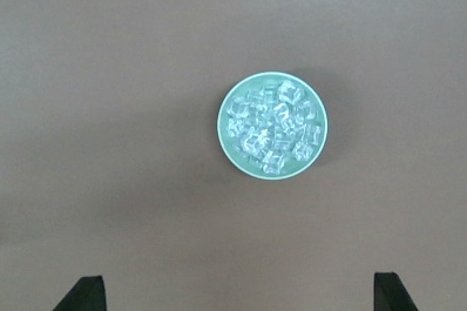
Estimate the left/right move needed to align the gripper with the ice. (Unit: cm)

right: 1.5

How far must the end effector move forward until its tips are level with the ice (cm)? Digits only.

41.0

